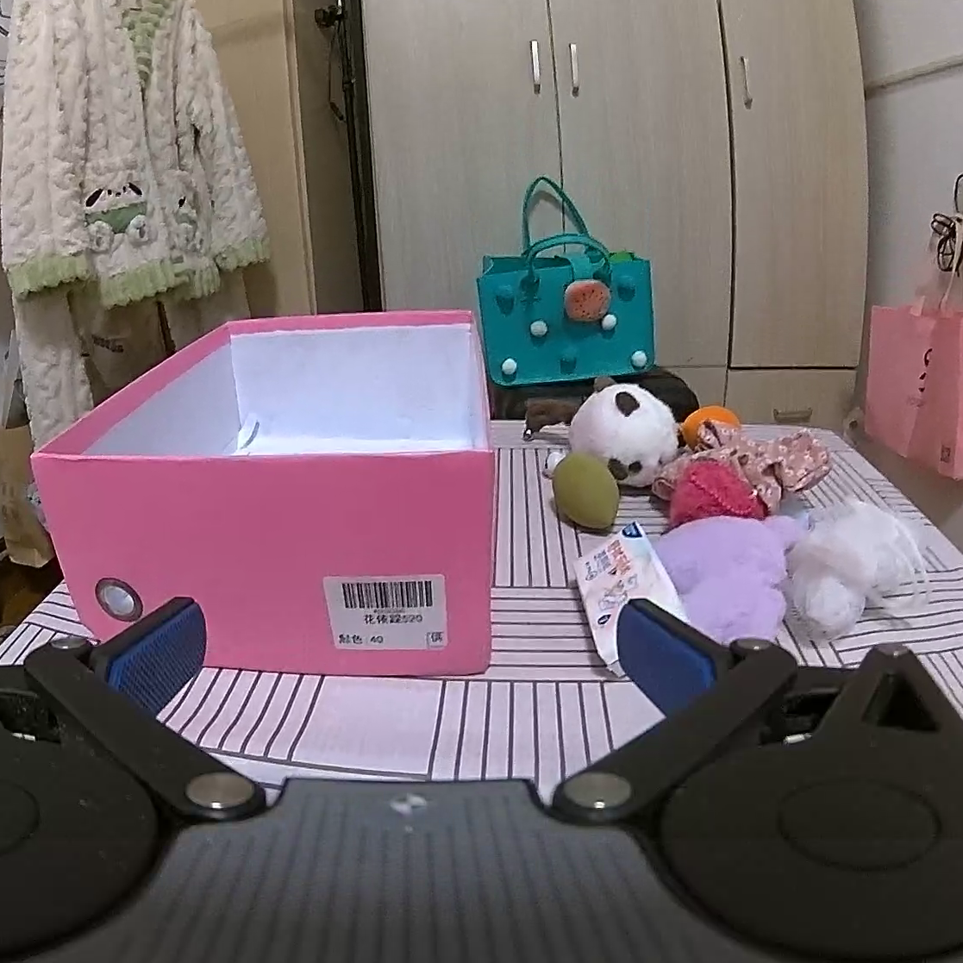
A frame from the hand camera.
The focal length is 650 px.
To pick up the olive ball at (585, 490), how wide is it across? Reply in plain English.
Somewhere near 4.5 cm.
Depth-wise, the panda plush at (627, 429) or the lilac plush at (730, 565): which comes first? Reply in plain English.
The lilac plush is closer.
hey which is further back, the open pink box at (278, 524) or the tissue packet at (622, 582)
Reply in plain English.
The tissue packet is the farther one.
